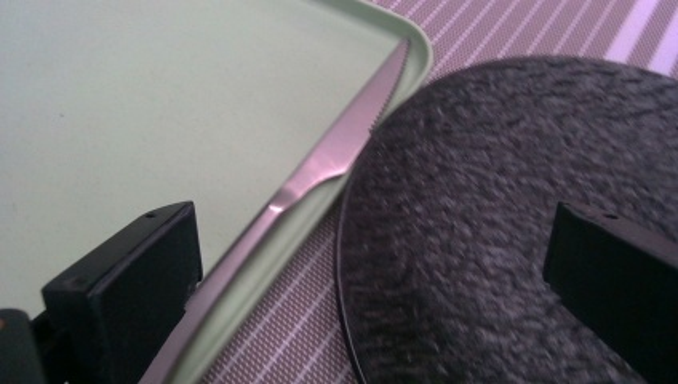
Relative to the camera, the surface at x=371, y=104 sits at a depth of 189 millimeters.
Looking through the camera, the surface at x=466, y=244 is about 145 millimeters away.
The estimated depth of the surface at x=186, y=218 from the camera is 82 millimeters.
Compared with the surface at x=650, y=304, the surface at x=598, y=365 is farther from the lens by 62 millimeters.
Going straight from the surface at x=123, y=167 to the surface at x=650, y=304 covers 208 millimeters.
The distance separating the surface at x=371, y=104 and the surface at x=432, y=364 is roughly 128 millimeters.
